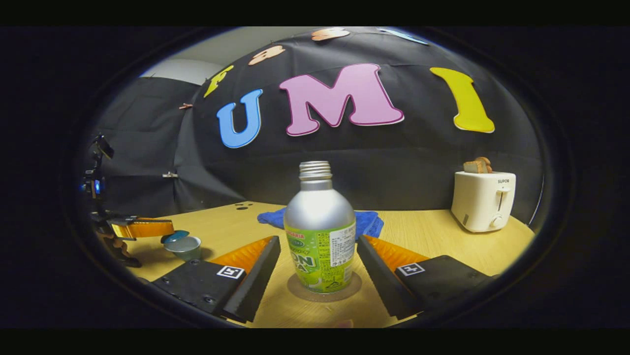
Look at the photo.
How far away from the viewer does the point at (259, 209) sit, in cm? 61.8 cm
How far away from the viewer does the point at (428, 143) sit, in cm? 39.1 cm
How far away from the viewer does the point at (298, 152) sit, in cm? 56.0 cm
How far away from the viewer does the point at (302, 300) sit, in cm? 15.3 cm
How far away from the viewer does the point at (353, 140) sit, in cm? 47.7 cm
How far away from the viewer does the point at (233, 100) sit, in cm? 60.7 cm
